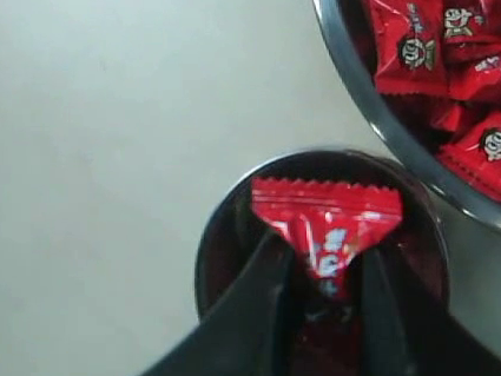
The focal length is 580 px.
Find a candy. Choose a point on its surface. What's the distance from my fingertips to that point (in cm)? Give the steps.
Where the fingertips would meet: pixel (327, 275), depth ≈ 12.0 cm
Candy: pixel (330, 222), depth ≈ 11.0 cm
Ahead = object depth - fingertip depth = 11.0 - 12.0 = -1.0 cm
Right of the fingertips ≈ 0.1 cm
Down from the fingertips ≈ -1.3 cm
Distance = √(ahead² + right² + down²) = √((-1.0)² + 0.1² + (-1.3)²) = 1.6 cm
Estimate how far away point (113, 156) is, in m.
0.242
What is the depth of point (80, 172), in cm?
24.3
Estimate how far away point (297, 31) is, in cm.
24.0
